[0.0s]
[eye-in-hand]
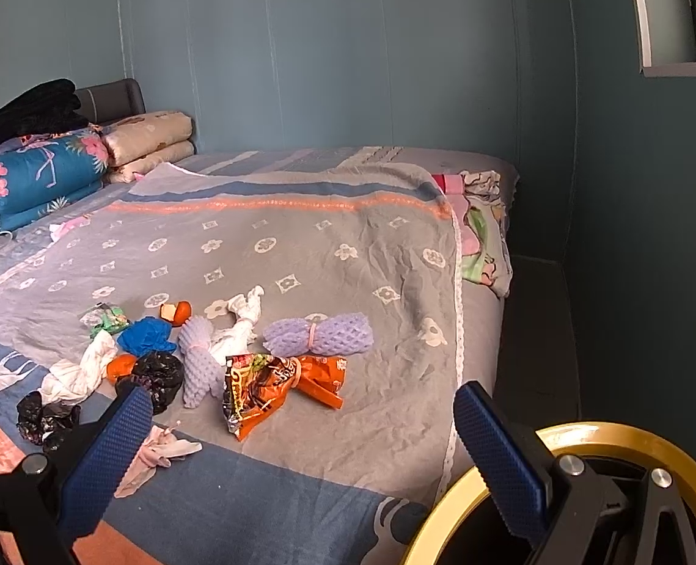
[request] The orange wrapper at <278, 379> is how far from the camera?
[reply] The camera sees the orange wrapper at <278, 379> at a depth of 34.8 centimeters.
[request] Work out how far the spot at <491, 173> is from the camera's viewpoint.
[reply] The camera sees the spot at <491, 173> at a depth of 91.0 centimeters.
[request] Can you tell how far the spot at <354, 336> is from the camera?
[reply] Seen from the camera, the spot at <354, 336> lies at a depth of 42.5 centimeters.
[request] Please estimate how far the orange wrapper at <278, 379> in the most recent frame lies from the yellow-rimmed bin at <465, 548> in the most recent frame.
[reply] Between the orange wrapper at <278, 379> in the most recent frame and the yellow-rimmed bin at <465, 548> in the most recent frame, the distance is 22.8 centimeters.
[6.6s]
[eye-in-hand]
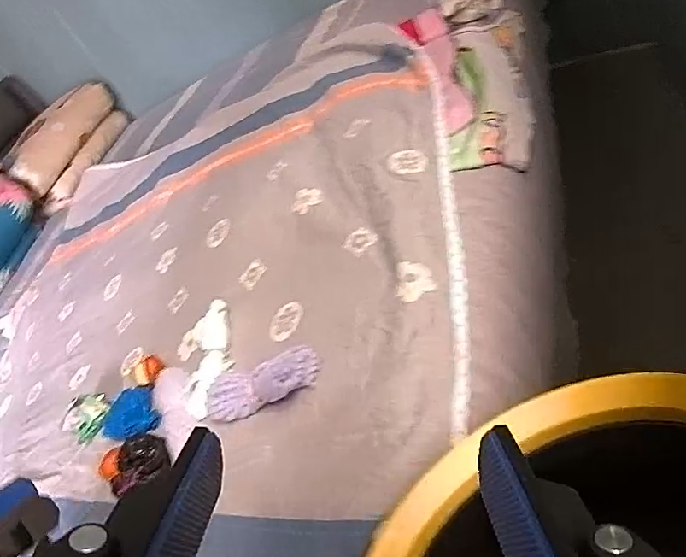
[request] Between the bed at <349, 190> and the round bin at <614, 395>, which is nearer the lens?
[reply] Of the bed at <349, 190> and the round bin at <614, 395>, the one nearer the lens is the round bin.
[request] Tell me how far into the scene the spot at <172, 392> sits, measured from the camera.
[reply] The spot at <172, 392> appears at a camera distance of 54.5 centimeters.
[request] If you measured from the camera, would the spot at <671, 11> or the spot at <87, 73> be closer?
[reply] Between the spot at <671, 11> and the spot at <87, 73>, the one that comes first in depth is the spot at <671, 11>.
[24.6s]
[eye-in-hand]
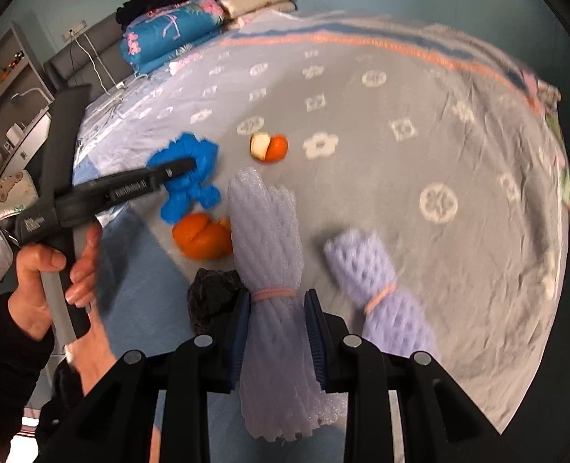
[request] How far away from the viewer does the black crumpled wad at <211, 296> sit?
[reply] In this image, the depth of the black crumpled wad at <211, 296> is roughly 14.7 centimeters.
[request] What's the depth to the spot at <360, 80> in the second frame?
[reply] The distance between the lens and the spot at <360, 80> in the second frame is 80.0 centimeters.
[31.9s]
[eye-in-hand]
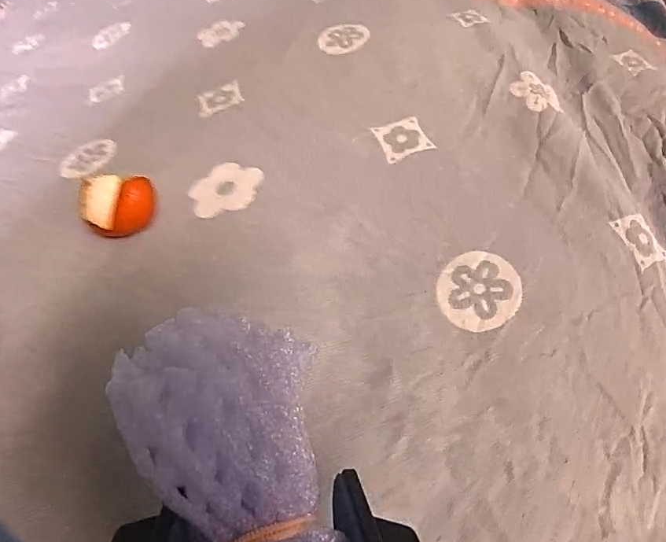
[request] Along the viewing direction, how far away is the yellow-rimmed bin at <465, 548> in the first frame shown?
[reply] The camera is separated from the yellow-rimmed bin at <465, 548> in the first frame shown by 19.9 centimeters.
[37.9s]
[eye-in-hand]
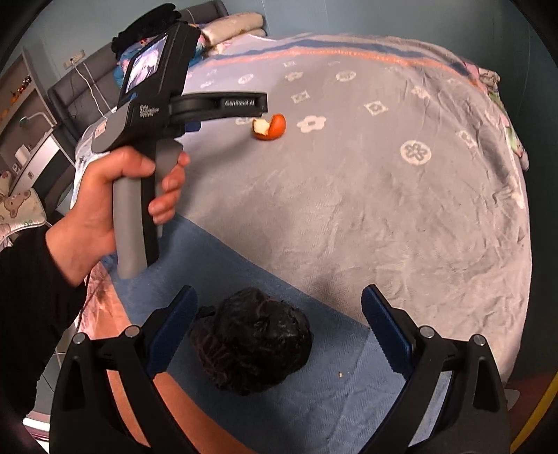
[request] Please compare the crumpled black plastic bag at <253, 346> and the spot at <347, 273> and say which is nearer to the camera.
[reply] Of the crumpled black plastic bag at <253, 346> and the spot at <347, 273>, the camera is closer to the crumpled black plastic bag at <253, 346>.
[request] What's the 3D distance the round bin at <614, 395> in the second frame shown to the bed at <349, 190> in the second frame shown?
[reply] The Euclidean distance from the round bin at <614, 395> in the second frame shown to the bed at <349, 190> in the second frame shown measures 44.6 centimeters.
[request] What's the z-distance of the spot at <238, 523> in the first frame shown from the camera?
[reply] From the lens, the spot at <238, 523> in the first frame shown is about 24.6 centimeters away.
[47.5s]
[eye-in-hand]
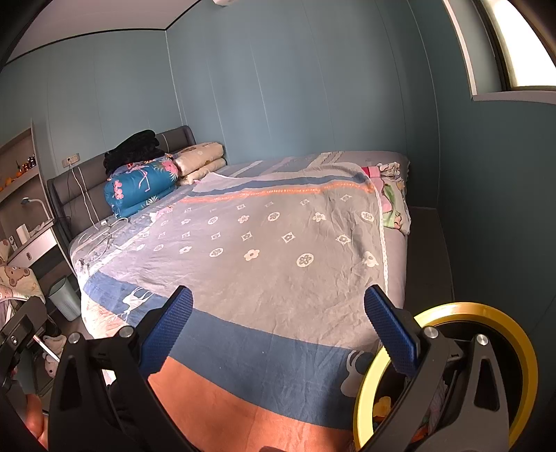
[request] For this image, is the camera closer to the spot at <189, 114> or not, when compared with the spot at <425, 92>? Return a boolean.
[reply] false
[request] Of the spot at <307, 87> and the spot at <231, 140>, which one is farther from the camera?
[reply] Comparing how far the spot at <231, 140> and the spot at <307, 87> are from the camera, the farther is the spot at <231, 140>.
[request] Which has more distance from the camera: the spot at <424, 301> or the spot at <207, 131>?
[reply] Of the spot at <207, 131> and the spot at <424, 301>, the one farther from the camera is the spot at <207, 131>.
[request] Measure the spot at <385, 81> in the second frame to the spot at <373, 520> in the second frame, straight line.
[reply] In the real scene, the spot at <385, 81> in the second frame and the spot at <373, 520> in the second frame are separated by 62.8 centimeters, point to point.
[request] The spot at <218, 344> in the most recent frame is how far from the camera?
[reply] Measured from the camera, the spot at <218, 344> in the most recent frame is 33.2 centimeters away.
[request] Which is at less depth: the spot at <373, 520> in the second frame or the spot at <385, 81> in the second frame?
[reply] Between the spot at <373, 520> in the second frame and the spot at <385, 81> in the second frame, the one closer to the camera is the spot at <373, 520> in the second frame.
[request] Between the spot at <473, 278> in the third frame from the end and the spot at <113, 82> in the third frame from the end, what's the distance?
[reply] The distance from the spot at <473, 278> in the third frame from the end to the spot at <113, 82> in the third frame from the end is 36.8 centimeters.
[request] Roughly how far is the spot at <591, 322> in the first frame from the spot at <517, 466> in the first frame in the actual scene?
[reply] The distance separating the spot at <591, 322> in the first frame and the spot at <517, 466> in the first frame is roughly 115.9 centimeters.
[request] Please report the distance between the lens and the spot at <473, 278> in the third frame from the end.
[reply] Seen from the camera, the spot at <473, 278> in the third frame from the end lies at a depth of 23.6 centimeters.
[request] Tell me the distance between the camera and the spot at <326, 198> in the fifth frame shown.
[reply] The distance from the camera to the spot at <326, 198> in the fifth frame shown is 21.4 centimeters.
